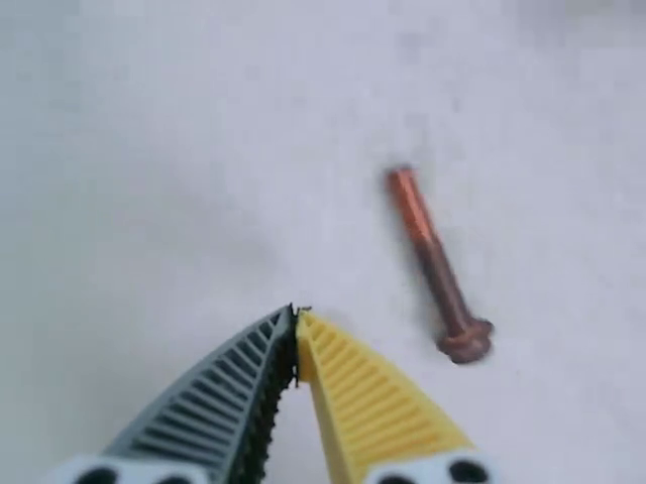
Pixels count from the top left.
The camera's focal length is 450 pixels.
| range to the surface at (632, 407) | 17.3 centimetres |
| 3D distance between the surface at (165, 304) and the surface at (191, 175) | 5.4 centimetres |
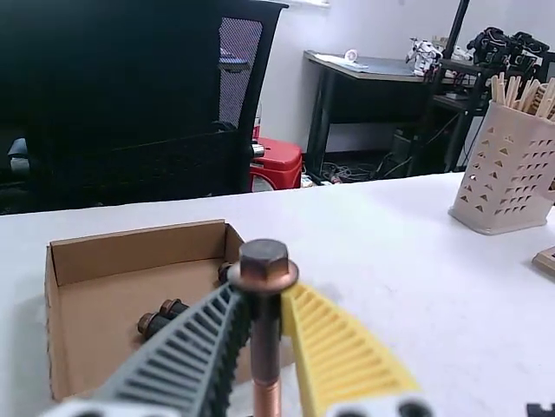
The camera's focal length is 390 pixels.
| range to the surface at (89, 289) | 33.2 centimetres |
| 3D distance between the surface at (481, 221) and the surface at (245, 42) | 51.3 centimetres |
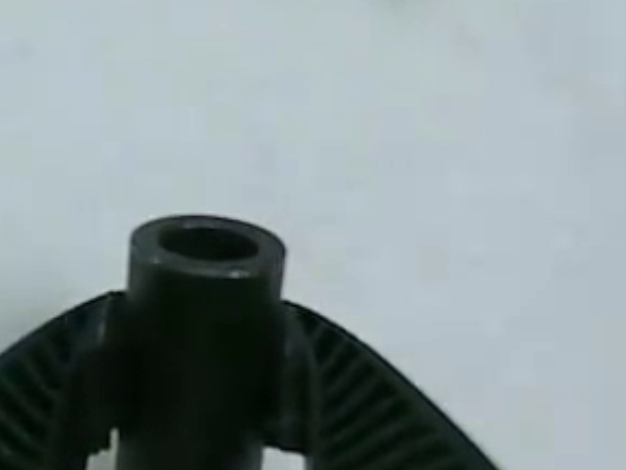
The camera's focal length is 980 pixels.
| range to the surface at (277, 51) | 19.2 centimetres |
| 3D distance between the surface at (296, 186) and the surface at (609, 205) | 6.3 centimetres |
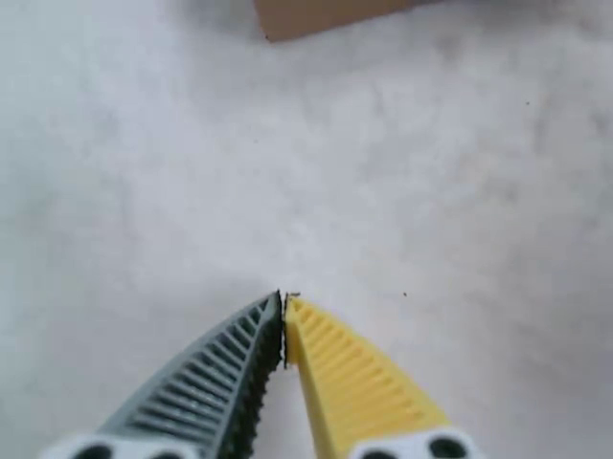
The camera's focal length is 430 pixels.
| range to the surface at (552, 313) | 13.4 centimetres |
| 3D distance between the surface at (504, 183) and the surface at (357, 92) | 5.8 centimetres |
